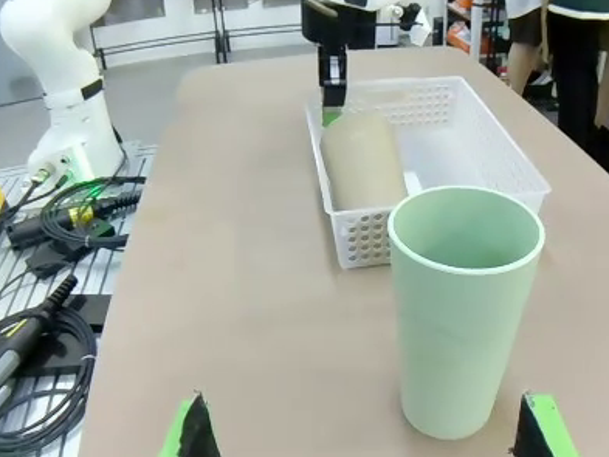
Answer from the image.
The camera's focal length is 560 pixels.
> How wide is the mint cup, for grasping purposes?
2.8 inches
